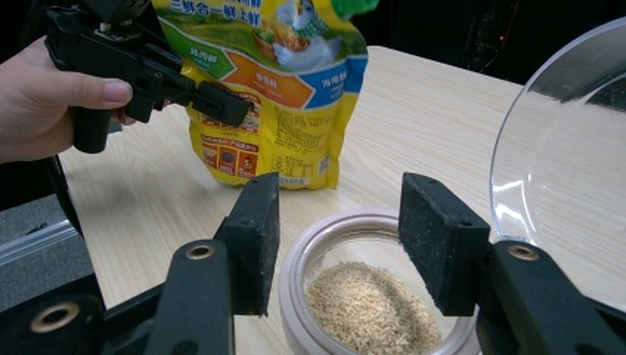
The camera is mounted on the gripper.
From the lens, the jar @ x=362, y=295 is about 6 in away.
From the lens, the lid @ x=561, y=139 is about 5 in away.
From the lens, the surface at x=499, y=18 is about 69 in away.
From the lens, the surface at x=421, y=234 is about 3 in away.
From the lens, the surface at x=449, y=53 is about 60 in away.
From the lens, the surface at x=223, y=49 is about 9 in away.
